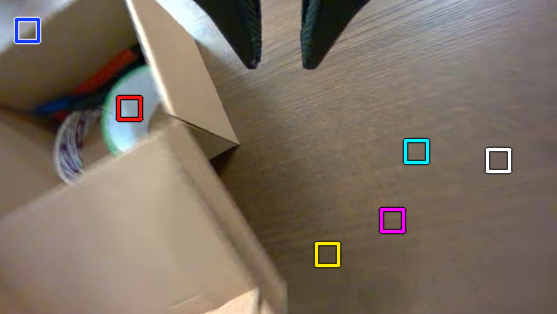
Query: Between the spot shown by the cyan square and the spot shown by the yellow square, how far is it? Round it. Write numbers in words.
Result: Four inches.
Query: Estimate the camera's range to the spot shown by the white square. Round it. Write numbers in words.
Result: Eight inches.
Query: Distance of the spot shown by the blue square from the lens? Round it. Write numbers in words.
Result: Nine inches.
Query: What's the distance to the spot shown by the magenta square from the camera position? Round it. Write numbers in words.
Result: Nine inches.
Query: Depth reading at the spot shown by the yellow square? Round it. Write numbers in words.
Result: Nine inches.
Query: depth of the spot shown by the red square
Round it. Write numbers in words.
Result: Ten inches.
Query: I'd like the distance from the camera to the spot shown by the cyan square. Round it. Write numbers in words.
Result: Nine inches.
